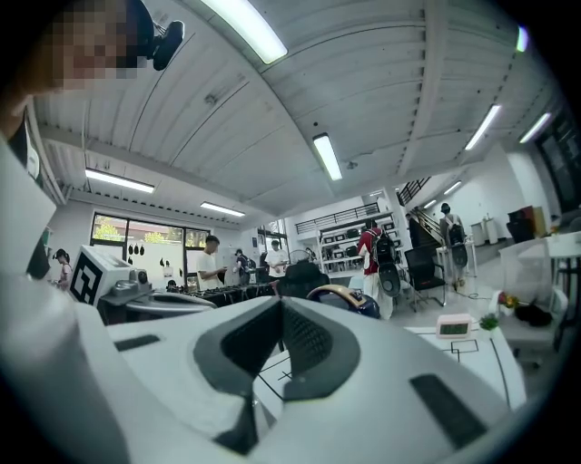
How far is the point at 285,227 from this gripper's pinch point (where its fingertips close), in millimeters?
5651

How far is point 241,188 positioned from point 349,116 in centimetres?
246.9

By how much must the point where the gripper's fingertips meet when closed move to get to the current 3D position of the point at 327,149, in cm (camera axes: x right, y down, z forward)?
(60.6, -117.0, 153.6)

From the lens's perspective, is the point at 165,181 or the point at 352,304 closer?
the point at 352,304

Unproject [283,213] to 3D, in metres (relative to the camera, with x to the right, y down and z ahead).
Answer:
(0.023, -0.631, 4.493)

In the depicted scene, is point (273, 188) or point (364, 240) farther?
point (273, 188)

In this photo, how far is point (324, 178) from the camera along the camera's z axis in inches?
108.87

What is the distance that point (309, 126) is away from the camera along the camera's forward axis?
161.3 cm

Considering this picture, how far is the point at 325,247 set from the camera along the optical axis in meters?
3.489

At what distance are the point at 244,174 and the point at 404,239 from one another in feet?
12.586

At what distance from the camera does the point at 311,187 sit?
3.287m

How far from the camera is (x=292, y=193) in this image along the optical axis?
11.503 ft

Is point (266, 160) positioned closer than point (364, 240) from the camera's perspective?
No

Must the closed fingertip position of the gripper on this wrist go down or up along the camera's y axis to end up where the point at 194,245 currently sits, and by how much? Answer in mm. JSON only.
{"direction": "down", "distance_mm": 365}

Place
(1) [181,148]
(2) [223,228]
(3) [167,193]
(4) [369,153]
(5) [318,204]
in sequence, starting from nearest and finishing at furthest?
1. (1) [181,148]
2. (4) [369,153]
3. (3) [167,193]
4. (5) [318,204]
5. (2) [223,228]

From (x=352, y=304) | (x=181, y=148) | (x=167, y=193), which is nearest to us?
(x=352, y=304)

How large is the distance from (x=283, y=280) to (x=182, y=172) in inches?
96.91

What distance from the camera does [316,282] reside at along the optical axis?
1.267 m

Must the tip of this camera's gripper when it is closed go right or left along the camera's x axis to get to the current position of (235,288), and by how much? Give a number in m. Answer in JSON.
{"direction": "left", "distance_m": 0.637}

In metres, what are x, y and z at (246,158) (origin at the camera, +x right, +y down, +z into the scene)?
(-0.603, -1.235, 2.073)

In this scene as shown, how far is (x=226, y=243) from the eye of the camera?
4.738 m

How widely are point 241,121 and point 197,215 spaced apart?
3501 millimetres

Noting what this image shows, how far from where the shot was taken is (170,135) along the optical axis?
127.5cm

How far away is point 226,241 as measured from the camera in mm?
4753

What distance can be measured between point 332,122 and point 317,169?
109.0 cm

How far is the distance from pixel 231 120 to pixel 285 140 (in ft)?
2.692

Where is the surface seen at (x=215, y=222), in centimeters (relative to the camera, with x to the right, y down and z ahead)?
(-238.9, -35.6, 458.9)
